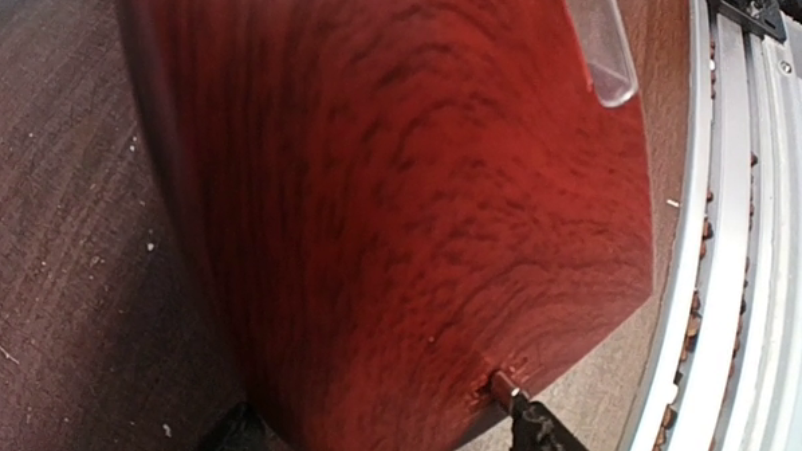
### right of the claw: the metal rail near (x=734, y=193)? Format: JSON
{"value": true}

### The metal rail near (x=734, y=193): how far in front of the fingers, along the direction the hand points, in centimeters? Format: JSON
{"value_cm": 10.3}

